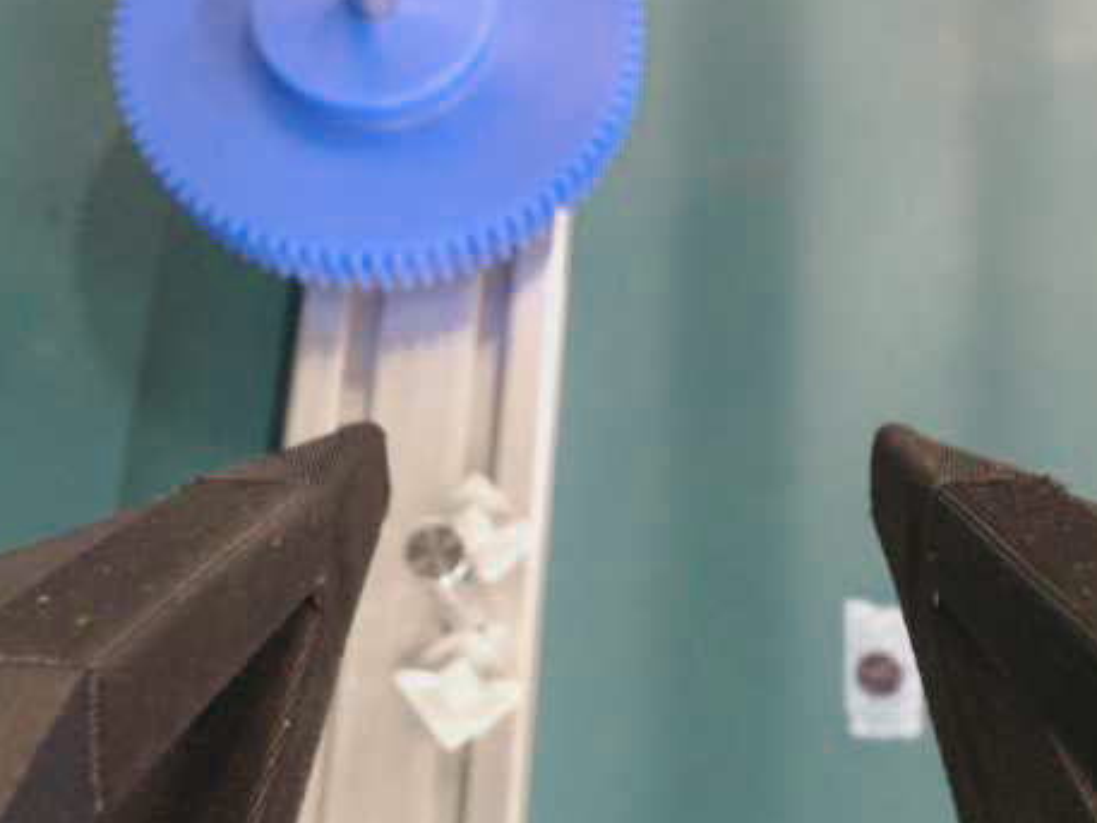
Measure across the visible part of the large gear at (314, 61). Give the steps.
Physical span ≈ 11.8 cm
Endpoints: (114, 61), (642, 61)
Span in pixels = 642 - 114 = 528 px
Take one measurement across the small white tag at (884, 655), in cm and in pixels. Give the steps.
Physical span ≈ 3.1 cm
Endpoints: (884, 605), (884, 737)
Span in pixels = 737 - 605 = 132 px
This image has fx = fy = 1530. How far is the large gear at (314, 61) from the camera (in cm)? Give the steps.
Distance from the camera = focal length * physical span / span in pixels = 1530 * 11.8 / 528 = 34.2 cm
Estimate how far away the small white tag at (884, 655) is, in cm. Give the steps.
Distance from the camera = focal length * physical span / span in pixels = 1530 * 3.1 / 132 = 35.9 cm
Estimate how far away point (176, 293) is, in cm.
37.9
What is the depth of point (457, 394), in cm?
35.1
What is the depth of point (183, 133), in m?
0.335
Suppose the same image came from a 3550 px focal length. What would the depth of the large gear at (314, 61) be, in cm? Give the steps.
Distance from the camera = focal length * physical span / span in pixels = 3550 * 11.8 / 528 = 79.3 cm
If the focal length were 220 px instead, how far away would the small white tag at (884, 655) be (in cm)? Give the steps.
Distance from the camera = focal length * physical span / span in pixels = 220 * 3.1 / 132 = 5.2 cm
